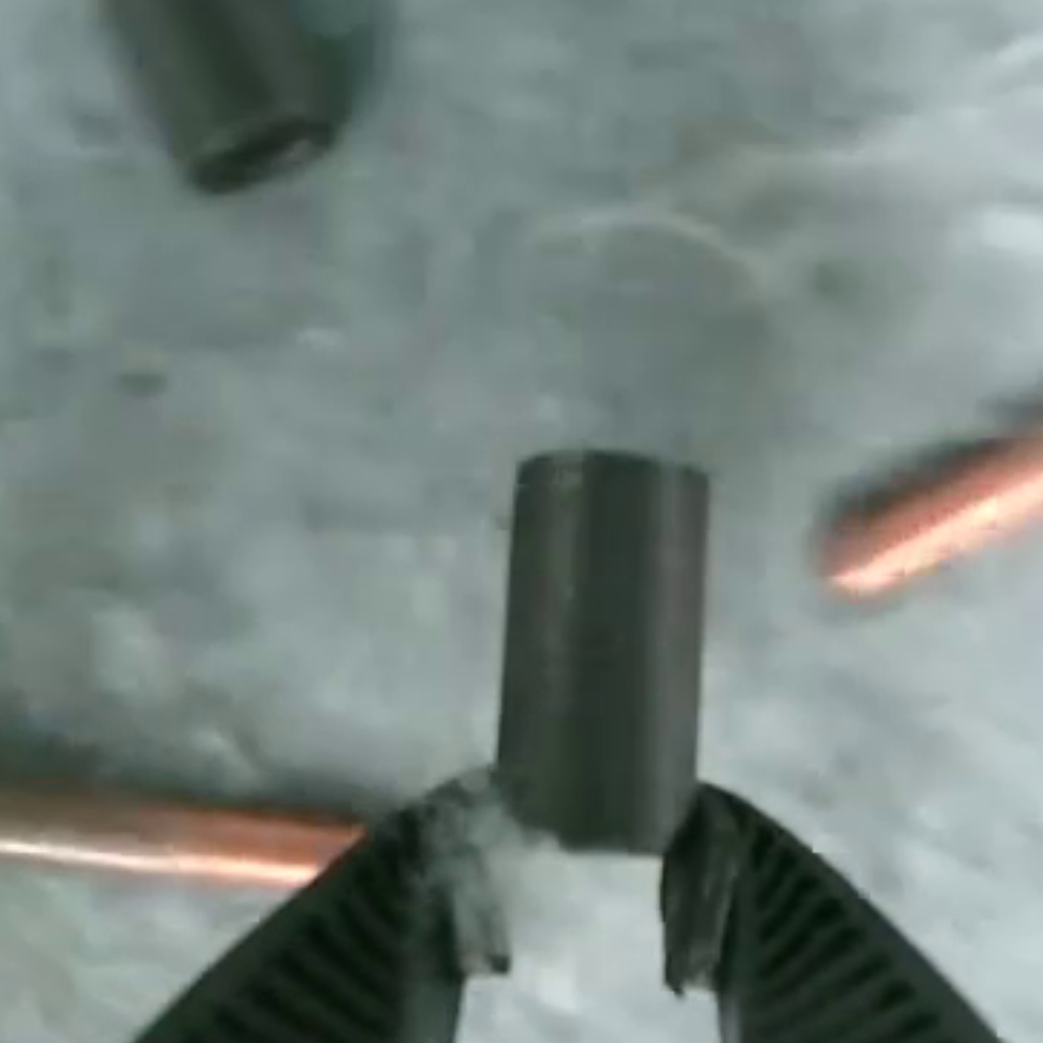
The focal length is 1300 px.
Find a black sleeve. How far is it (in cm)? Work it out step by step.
Location: (600, 641)
Edges: (591, 852), (612, 455)
Size in the image = √((612 - 591)² + (852 - 455)²) = 398 px
True size ≈ 3.4 cm
Distance from the camera = focal length × true size / size in the image = 1300 × 3.4 / 398 = 11.1 cm
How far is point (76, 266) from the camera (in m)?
0.137
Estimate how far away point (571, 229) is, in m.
0.141
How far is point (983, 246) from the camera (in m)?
0.145
